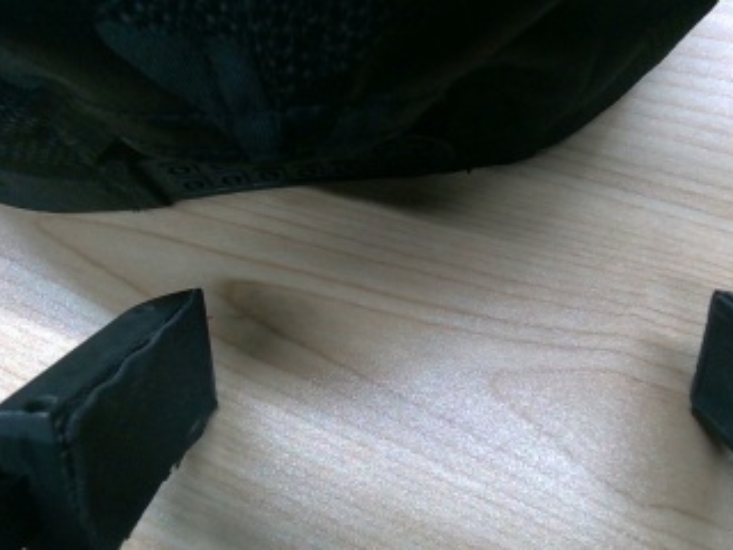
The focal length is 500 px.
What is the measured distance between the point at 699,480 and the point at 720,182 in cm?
7.7

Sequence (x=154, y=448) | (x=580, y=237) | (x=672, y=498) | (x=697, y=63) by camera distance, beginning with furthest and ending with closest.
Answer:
(x=697, y=63), (x=580, y=237), (x=672, y=498), (x=154, y=448)

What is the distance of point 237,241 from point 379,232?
0.035 meters

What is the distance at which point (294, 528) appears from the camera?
96 mm

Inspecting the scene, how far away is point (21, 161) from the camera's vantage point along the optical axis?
0.335 ft

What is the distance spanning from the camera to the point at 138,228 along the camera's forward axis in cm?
12.9

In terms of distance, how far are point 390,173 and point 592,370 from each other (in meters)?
0.068

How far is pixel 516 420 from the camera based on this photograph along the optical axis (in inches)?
4.00

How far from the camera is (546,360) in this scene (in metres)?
0.107

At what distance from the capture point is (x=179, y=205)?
5.20 inches

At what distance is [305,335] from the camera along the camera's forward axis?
11.4cm

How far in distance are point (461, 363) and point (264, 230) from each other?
0.192ft

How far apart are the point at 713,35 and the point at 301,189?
0.457ft

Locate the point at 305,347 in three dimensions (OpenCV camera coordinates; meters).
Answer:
(-0.013, 0.016, 0.113)

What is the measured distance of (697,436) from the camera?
0.096 metres

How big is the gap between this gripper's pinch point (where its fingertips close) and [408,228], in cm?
2.4

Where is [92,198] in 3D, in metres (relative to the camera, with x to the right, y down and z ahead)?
(-0.063, -0.018, 0.121)

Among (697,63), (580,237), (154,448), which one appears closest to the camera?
(154,448)

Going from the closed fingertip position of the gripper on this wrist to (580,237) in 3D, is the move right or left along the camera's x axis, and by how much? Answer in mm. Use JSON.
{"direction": "right", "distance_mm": 35}

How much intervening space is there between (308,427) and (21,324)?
0.238 ft

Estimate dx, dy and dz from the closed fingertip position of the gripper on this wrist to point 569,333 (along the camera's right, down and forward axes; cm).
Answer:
(2.8, 0.7, -0.2)

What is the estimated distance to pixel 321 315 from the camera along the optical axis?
0.381 feet

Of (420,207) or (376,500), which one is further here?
(420,207)

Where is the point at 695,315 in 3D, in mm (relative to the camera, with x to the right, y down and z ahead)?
(76, 9, 108)

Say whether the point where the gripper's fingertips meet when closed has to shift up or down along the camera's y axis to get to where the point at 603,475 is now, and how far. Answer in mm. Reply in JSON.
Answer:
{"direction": "down", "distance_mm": 33}

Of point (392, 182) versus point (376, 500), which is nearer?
point (376, 500)

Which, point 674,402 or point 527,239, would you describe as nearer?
point 674,402
